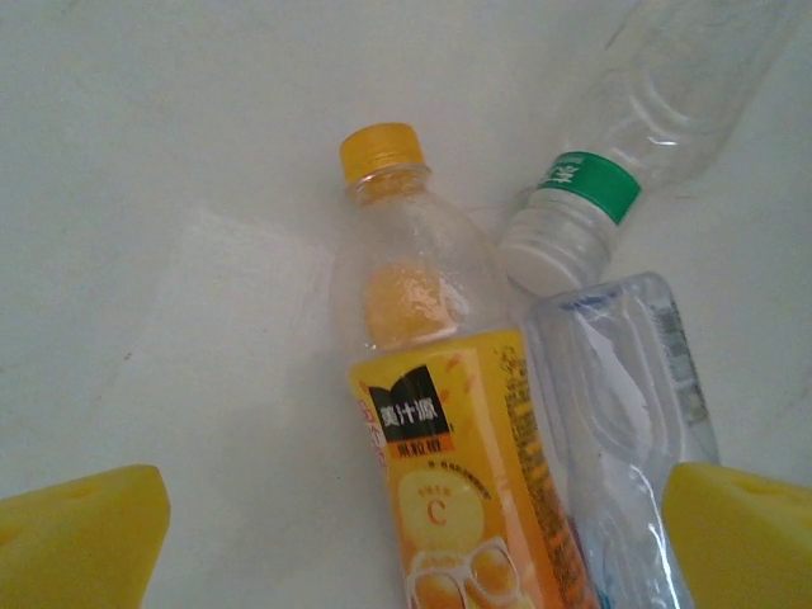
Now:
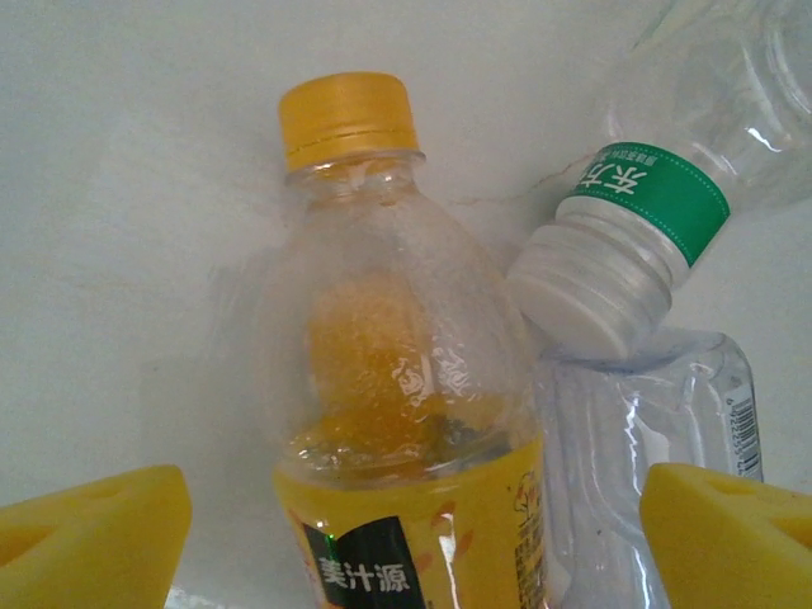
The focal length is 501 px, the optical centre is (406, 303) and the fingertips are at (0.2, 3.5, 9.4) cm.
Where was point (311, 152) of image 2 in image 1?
[360, 170]
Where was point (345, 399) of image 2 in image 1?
[390, 308]
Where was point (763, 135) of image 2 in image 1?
[656, 139]
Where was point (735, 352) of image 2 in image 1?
[654, 277]
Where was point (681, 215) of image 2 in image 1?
[606, 192]
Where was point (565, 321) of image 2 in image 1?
[537, 270]
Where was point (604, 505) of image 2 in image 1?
[584, 418]
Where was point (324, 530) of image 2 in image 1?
[382, 385]
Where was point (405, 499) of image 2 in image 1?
[429, 353]
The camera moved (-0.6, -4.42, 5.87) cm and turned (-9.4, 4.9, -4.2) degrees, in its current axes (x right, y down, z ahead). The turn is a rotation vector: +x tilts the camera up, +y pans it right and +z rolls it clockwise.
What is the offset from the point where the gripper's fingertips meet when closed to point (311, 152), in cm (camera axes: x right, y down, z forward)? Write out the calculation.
Match in image 1: (360, 170)
Lens distortion: small
Corrected for the turn = (360, 170) rotated by (9.4, -4.9, 4.2) degrees = (326, 70)
Disparity in y = 70 - 152 = -82 px
Pixels from centre = 70 - 303 = -233 px
Depth = (focal length * move down - pixels from centre * move ahead) / disparity = (501 * (-4.42) - (-233) * 5.87) / (-82) = (-2214.42 - (-1367.71)) / (-82) = -846.71 / (-82) = 10.3 cm
Right of the camera = (x - centre x) * depth / focal length = (311 - 406) * 10.3 / 501 = -2.0 cm
Down from the camera = (y - centre y) * depth / focal length = (152 - 303) * 10.3 / 501 = -3.1 cm
Offset = (right, down, depth) - fingertips = (-2.0, -3.1, 10.3) - (0.2, 3.5, 9.4) = (-2.2, -6.6, 0.9) cm
Between the fingers? no
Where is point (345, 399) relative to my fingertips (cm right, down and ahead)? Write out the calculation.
Match in image 1: (390, 308)
Lens distortion: small
Corrected for the turn = (390, 308) rotated by (9.4, -4.9, 4.2) degrees = (349, 222)
Disparity in y = 222 - 399 = -177 px
Pixels from centre = 222 - 303 = -81 px
Depth = (focal length * move down - pixels from centre * move ahead) / disparity = (501 * (-4.42) - (-81) * 5.87) / (-177) = (-2214.42 - (-475.47)) / (-177) = -1738.95 / (-177) = 9.8 cm
Right of the camera = (x - centre x) * depth / focal length = (345 - 406) * 9.8 / 501 = -1.2 cm
Down from the camera = (y - centre y) * depth / focal length = (399 - 303) * 9.8 / 501 = 1.9 cm
Offset = (right, down, depth) - fingertips = (-1.2, 1.9, 9.8) - (0.2, 3.5, 9.4) = (-1.4, -1.6, 0.4) cm
Between the fingers? maybe
